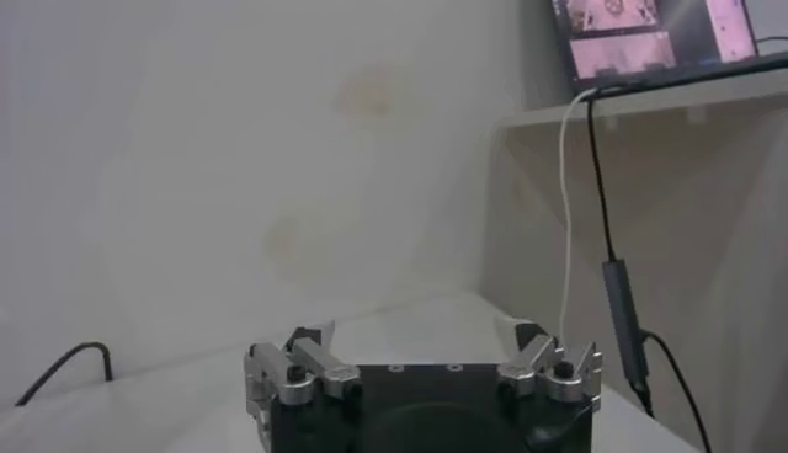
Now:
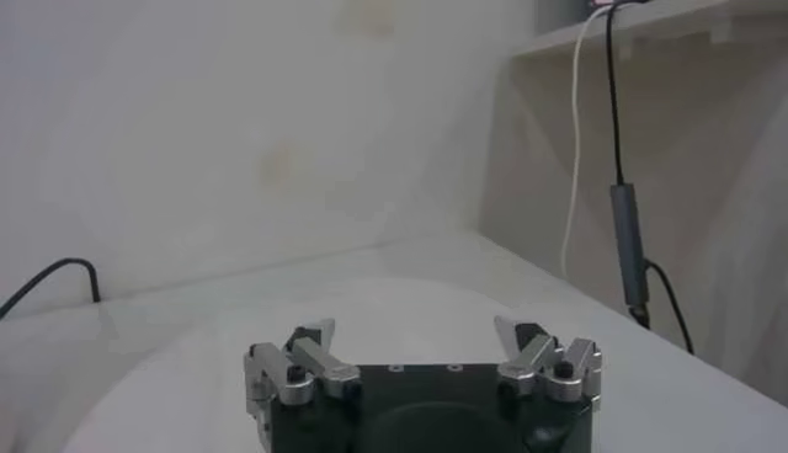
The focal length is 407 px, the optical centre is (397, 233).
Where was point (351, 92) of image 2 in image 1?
[352, 170]
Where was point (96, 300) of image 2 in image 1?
[109, 380]
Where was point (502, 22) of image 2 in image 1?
[492, 96]
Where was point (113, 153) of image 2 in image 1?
[129, 239]
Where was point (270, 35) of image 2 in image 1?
[274, 122]
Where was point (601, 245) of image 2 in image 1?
[603, 299]
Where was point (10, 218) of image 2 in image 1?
[31, 306]
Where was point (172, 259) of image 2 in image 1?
[183, 336]
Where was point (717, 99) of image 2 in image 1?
[705, 152]
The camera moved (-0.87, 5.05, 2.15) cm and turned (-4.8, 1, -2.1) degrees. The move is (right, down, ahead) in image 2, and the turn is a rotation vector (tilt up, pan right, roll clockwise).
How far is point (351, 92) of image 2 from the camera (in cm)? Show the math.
Match in image 1: (352, 170)
Lens distortion: small
With the camera's turn undone = (352, 170) rotated by (4.8, -1, 2.1) degrees = (347, 133)
Parallax in y = 133 - 92 = 41 px
Pixels from centre = 133 - 233 = -100 px
Depth = (focal length * move down - pixels from centre * move ahead) / parallax = (407 * 5.05 - (-100) * 2.15) / 41 = (2055.35 - (-215)) / 41 = 2270.35 / 41 = 55.4 cm
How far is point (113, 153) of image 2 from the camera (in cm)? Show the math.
Match in image 1: (129, 239)
Lens distortion: small
With the camera's turn undone = (129, 239) rotated by (4.8, -1, 2.1) degrees = (118, 195)
Parallax in y = 195 - 153 = 42 px
Pixels from centre = 195 - 233 = -38 px
Depth = (focal length * move down - pixels from centre * move ahead) / parallax = (407 * 5.05 - (-38) * 2.15) / 42 = (2055.35 - (-81.7)) / 42 = 2137.05 / 42 = 50.9 cm
